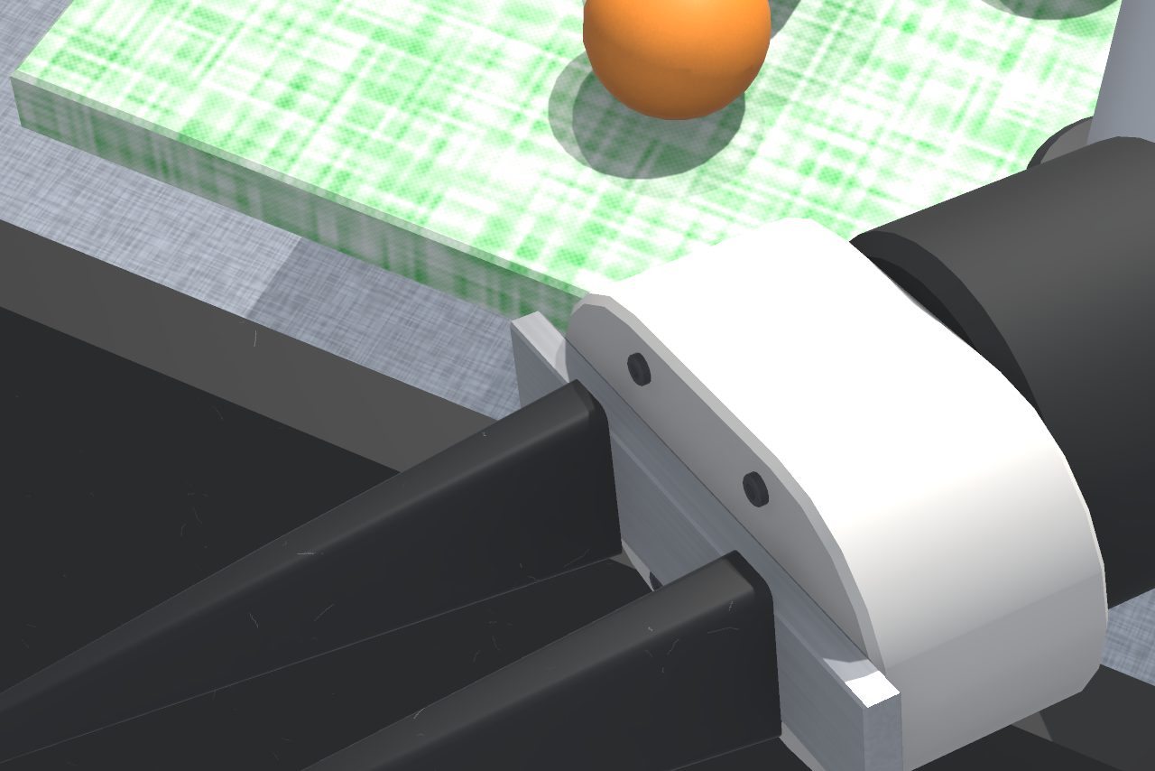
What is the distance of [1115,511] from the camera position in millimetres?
391

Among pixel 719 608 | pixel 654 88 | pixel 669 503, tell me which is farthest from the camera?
pixel 654 88

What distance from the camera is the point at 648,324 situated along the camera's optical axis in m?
0.399

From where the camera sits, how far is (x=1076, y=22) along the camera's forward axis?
94.1 centimetres

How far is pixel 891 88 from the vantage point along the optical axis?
92.1cm

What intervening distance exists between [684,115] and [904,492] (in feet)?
1.745

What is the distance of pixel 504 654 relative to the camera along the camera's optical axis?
0.581 meters

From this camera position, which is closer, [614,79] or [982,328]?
[982,328]

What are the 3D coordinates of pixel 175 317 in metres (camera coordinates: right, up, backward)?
(-0.084, 0.014, -0.565)

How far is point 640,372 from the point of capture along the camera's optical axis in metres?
0.400

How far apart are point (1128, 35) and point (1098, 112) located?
41 millimetres

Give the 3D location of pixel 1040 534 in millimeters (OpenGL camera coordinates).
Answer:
(64, -20, -371)

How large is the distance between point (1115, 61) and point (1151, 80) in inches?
0.67

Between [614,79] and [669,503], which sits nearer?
[669,503]

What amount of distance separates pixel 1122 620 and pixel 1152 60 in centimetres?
113.0

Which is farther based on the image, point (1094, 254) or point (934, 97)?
point (934, 97)

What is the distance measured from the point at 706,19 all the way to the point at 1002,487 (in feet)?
1.688

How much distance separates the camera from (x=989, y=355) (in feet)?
1.270

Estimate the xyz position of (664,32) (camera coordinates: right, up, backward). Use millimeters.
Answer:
(28, 114, -868)

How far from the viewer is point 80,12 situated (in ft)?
3.078

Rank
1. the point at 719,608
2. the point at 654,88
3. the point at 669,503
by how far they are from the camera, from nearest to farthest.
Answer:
the point at 719,608
the point at 669,503
the point at 654,88

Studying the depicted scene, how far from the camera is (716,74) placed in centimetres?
87.6

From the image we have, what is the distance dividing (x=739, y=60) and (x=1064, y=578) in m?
0.522
